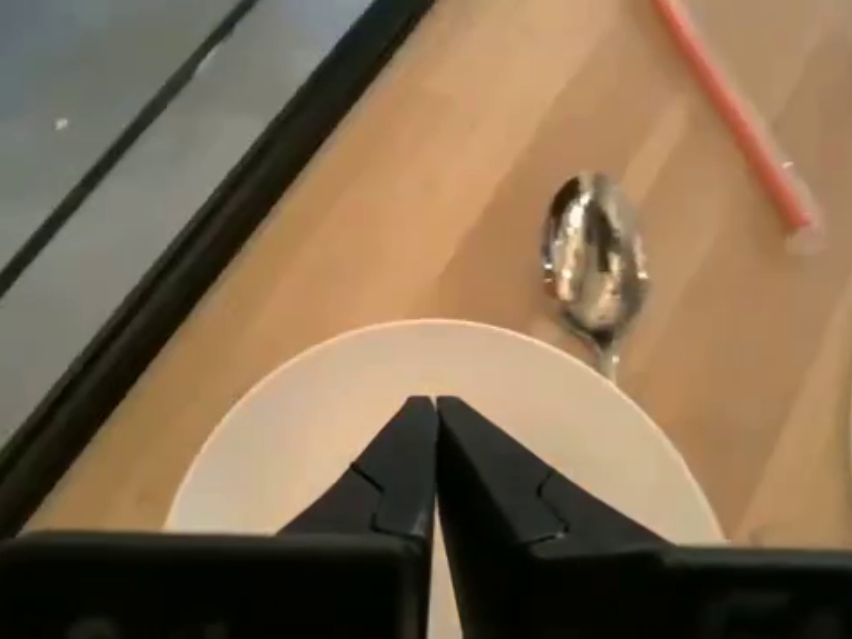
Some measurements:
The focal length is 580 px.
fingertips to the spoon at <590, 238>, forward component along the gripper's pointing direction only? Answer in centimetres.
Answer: 15.7cm.
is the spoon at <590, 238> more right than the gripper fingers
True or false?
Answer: True.
